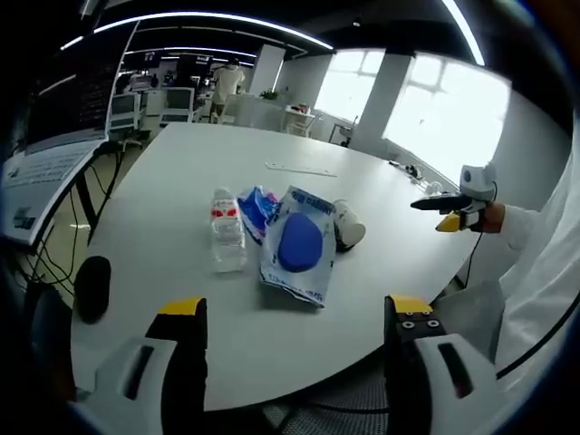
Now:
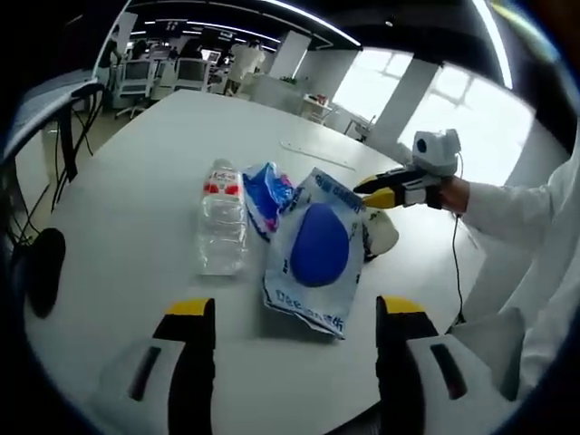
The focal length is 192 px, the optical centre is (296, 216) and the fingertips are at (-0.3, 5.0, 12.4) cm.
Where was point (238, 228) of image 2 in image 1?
[240, 238]
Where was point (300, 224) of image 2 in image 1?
[282, 229]
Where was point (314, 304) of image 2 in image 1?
[298, 284]
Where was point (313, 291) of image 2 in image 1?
[296, 275]
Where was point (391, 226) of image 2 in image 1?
[357, 221]
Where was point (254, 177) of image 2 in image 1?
[246, 199]
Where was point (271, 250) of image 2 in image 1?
[263, 250]
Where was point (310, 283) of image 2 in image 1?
[294, 269]
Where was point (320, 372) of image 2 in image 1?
[308, 331]
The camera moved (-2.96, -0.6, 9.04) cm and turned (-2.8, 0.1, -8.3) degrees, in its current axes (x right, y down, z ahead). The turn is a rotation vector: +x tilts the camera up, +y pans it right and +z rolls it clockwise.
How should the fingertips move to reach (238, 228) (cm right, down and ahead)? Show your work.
Match in image 1: (240, 238)
Lens distortion: small
Without the rotation = (240, 238) rotated by (2.8, -0.1, 8.3) degrees = (238, 220)
Disparity in y = 220 − 228 = -8 px, too small to triangulate
Estimated depth ≈ 17.9 cm
Right of the camera = (x − centre x) × depth ÷ focal length = (238 − 296) × 17.9 ÷ 192 = -5.4 cm
Down from the camera = (y − centre y) × depth ÷ focal length = (228 − 216) × 17.9 ÷ 192 = 1.1 cm
Offset = (right, down, depth) − fingertips = (-5.4, 1.1, 17.9) − (-0.3, 5.0, 12.4) = (-5.1, -3.9, 5.5) cm
Would the fingertips close on that exact spot? no
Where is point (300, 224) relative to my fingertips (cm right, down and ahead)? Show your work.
Match in image 1: (282, 229)
Lens distortion: small
Without the rotation = (282, 229) rotated by (2.8, -0.1, 8.3) degrees = (281, 217)
Disparity in x = 281 − 300 = -19 px
Pixels from centre = 281 − 296 = -15 px
Depth = (focal length × move right − pixels from centre × move ahead) ÷ disparity = (192 × (-2.96) − (-15) × 9.04) ÷ (-19) = (-568.32 − (-135.6)) ÷ (-19) = -432.72 ÷ (-19) = 22.8 cm
Right of the camera = (x − centre x) × depth ÷ focal length = (300 − 296) × 22.8 ÷ 192 = 0.5 cm
Down from the camera = (y − centre y) × depth ÷ focal length = (224 − 216) × 22.8 ÷ 192 = 1.0 cm
Offset = (right, down, depth) − fingertips = (0.5, 1.0, 22.8) − (-0.3, 5.0, 12.4) = (0.8, -4.0, 10.4) cm
Would the fingertips close on that exact spot? no
